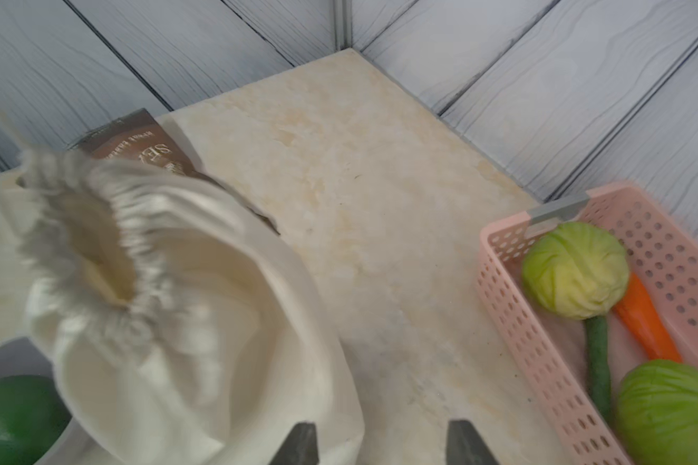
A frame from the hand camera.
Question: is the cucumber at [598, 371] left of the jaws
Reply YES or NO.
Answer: NO

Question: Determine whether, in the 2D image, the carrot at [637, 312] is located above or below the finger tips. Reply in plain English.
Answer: The carrot at [637, 312] appears above the finger tips in the 2D image.

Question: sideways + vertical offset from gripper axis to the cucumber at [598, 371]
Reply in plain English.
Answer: Go 200 mm to the right and 170 mm down.

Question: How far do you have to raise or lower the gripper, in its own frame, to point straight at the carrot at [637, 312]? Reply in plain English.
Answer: For the arm to point straight at the carrot at [637, 312], its up/down shift in the end effector's frame is 144 mm down.

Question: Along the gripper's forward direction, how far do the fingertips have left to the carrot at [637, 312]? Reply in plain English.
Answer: About 225 mm along the axis.

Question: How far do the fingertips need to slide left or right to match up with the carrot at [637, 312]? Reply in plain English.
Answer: Roughly 258 mm to the right.

